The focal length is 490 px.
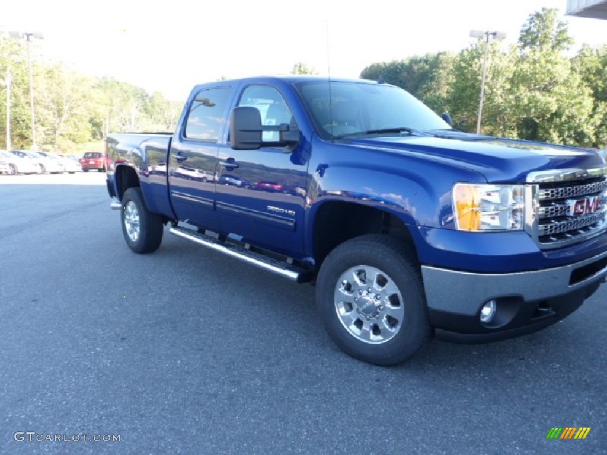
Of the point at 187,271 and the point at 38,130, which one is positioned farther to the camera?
the point at 38,130

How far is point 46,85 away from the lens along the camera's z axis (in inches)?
1923

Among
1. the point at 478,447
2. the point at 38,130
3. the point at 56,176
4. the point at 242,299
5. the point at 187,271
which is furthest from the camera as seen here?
the point at 38,130

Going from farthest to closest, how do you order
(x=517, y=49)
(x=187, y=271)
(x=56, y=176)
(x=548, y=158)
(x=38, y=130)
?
(x=38, y=130) → (x=517, y=49) → (x=56, y=176) → (x=187, y=271) → (x=548, y=158)

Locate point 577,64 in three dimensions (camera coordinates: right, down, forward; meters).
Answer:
(23.45, -13.97, 42.16)

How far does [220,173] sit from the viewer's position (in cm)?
436

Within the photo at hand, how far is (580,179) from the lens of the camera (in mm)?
3010

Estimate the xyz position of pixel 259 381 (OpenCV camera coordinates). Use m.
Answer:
(-0.27, 0.95, 3.04)

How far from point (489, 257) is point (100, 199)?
12.7 meters

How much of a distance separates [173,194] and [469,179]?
11.0 ft

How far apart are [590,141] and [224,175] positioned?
40222 millimetres

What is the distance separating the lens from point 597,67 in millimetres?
41031

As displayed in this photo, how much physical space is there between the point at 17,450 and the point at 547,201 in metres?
3.06

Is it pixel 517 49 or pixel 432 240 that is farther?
pixel 517 49

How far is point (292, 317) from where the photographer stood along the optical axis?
163 inches

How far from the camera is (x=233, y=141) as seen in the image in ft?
11.3

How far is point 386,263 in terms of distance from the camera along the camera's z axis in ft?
10.00

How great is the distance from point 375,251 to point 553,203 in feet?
3.50

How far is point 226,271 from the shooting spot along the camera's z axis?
18.0 ft

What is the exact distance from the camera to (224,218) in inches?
175

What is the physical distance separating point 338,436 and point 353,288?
1.05 metres

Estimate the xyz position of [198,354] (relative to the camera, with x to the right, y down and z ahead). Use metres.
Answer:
(-0.72, 0.88, 3.41)

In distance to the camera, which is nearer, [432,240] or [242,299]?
[432,240]
